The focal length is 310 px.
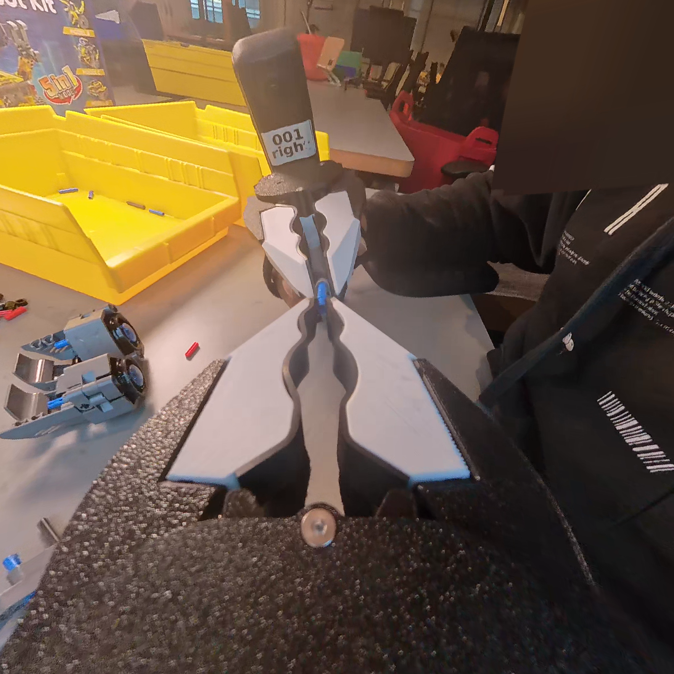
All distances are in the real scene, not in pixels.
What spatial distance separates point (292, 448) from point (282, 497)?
0.141 meters

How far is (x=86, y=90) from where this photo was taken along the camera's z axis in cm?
48.9

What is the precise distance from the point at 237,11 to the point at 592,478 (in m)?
4.365

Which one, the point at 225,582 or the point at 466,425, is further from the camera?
the point at 466,425

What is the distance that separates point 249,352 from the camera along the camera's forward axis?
98mm

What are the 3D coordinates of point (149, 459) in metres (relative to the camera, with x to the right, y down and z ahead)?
(-0.041, 0.027, 0.066)

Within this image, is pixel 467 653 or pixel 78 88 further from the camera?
pixel 78 88

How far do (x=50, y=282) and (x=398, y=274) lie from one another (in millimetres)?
369

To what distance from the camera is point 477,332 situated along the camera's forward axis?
34.1 cm

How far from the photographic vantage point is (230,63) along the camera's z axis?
758 millimetres

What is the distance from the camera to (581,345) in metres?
0.201

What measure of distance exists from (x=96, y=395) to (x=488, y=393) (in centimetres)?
27.9

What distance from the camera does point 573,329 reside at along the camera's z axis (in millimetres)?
198

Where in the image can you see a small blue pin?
(321,290)

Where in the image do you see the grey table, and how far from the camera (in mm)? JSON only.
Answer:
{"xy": [215, 316], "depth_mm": 299}

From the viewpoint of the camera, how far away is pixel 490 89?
1.061m

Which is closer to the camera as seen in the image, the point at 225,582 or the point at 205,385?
the point at 225,582

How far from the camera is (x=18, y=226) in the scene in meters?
0.247

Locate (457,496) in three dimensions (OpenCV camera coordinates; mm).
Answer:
(24, 32, 62)
